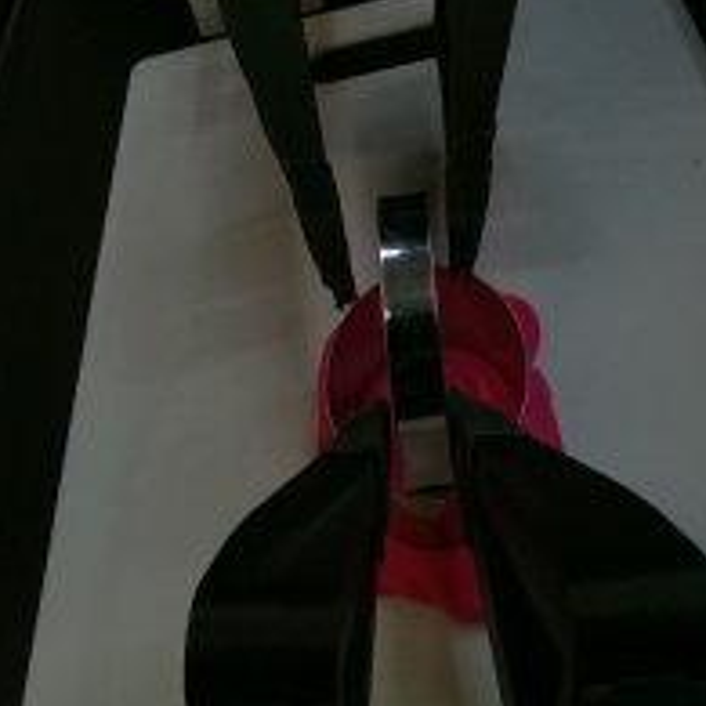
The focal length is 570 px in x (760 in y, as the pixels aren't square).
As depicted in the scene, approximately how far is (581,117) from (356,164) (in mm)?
104

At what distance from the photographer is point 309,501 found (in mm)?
95

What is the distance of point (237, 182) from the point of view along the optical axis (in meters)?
0.281

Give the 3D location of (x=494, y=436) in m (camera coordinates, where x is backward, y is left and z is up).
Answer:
(-0.113, -0.029, -0.013)

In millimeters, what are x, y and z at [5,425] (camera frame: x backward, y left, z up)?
(-246, 147, -23)

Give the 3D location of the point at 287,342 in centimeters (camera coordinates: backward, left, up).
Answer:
(-23.3, 2.6, 0.3)

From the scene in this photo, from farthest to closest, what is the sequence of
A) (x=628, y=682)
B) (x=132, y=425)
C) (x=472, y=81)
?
(x=132, y=425) > (x=472, y=81) > (x=628, y=682)

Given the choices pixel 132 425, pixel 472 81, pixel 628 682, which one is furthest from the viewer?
pixel 132 425

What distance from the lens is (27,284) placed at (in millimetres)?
282

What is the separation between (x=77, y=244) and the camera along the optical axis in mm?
287

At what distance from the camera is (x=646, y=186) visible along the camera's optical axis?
0.750 feet

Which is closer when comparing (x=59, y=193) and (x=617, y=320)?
(x=617, y=320)

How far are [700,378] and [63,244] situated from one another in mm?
287

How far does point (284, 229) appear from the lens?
0.261m

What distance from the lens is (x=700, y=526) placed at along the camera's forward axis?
0.168 m

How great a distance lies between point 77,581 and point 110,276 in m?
0.110

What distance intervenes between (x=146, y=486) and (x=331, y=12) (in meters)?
0.221

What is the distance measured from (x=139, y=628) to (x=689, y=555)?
17.7cm

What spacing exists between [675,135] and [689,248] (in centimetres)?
4.8

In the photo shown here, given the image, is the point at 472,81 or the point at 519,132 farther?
the point at 519,132

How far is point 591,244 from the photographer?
222 millimetres

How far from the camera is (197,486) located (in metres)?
0.213
